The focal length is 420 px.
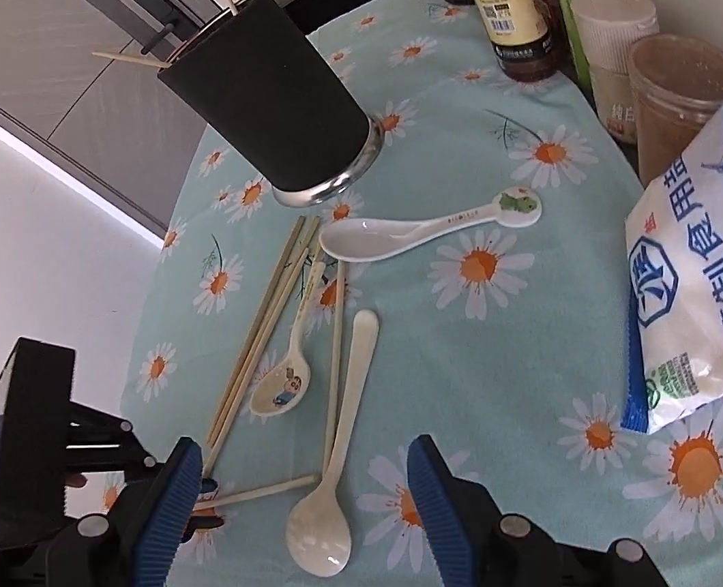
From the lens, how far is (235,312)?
33.2 cm

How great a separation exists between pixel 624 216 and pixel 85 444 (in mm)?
344

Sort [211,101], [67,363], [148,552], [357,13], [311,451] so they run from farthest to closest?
[357,13], [211,101], [311,451], [67,363], [148,552]

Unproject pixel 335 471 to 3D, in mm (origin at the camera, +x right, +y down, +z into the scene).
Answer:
(-12, 96, 211)

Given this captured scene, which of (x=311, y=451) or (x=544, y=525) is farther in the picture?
(x=311, y=451)

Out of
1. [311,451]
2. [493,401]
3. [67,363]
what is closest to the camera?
[67,363]

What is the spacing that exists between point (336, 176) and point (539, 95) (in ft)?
0.598

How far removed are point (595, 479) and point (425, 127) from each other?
284mm

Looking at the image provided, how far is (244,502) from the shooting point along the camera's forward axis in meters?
0.233

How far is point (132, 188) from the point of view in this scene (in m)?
1.485

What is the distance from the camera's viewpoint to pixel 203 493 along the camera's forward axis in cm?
25.1

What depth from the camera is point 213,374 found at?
30.7 centimetres

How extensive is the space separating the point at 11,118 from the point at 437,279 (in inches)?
67.25

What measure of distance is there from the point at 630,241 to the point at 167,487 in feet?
0.699

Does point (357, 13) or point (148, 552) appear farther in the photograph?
point (357, 13)

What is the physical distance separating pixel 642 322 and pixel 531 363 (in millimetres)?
61

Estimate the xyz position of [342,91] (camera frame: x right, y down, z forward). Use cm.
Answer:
(-1.1, -16.7, 31.9)

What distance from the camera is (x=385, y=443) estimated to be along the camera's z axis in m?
0.212

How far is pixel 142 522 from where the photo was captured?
70 millimetres

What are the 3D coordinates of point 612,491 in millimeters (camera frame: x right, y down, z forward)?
(114, 80, 145)

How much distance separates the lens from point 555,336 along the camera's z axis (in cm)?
19.6

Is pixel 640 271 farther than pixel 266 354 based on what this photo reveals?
No

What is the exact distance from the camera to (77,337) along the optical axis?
1283 mm
